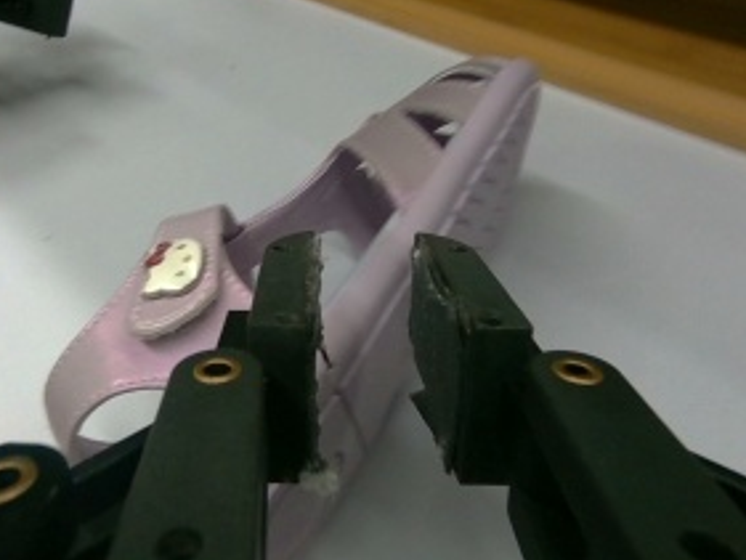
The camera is 6.3 in above the tabletop.
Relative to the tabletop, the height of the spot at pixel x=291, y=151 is 0.0 in.
